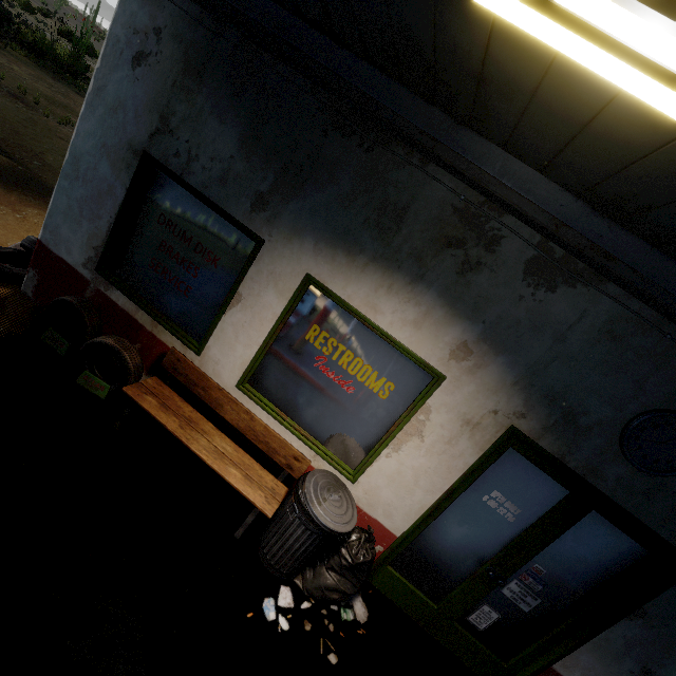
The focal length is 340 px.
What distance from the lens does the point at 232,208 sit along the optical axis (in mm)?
3572

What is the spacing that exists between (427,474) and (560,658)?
229cm

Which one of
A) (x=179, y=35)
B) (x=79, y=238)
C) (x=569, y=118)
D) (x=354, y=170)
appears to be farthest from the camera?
(x=79, y=238)

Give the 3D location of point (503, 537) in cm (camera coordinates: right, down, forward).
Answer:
(171, 206, 350)

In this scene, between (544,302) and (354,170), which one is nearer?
(544,302)

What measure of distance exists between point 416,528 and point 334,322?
8.00 feet

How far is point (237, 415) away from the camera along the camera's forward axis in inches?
150

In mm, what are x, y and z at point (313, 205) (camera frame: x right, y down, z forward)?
(-245, -1309, 3338)

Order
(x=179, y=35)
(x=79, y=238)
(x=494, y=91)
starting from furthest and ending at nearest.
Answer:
(x=79, y=238) → (x=179, y=35) → (x=494, y=91)

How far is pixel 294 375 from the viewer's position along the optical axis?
3.78 m

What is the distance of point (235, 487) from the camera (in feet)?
11.2

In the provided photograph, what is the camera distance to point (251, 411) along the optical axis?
3943 mm

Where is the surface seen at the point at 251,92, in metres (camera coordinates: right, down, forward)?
(-0.84, -2.40, 3.31)

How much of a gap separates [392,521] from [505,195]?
3.37 meters

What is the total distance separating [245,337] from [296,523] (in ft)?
6.46

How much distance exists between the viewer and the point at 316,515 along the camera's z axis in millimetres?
3084

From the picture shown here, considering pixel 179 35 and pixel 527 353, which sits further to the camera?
pixel 179 35

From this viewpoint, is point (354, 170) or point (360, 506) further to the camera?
point (360, 506)

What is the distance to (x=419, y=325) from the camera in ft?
10.7

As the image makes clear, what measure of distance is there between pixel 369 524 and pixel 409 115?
4.06m

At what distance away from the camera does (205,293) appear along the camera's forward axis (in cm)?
390

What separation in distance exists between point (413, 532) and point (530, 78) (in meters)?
4.03

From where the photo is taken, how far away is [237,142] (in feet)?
11.3
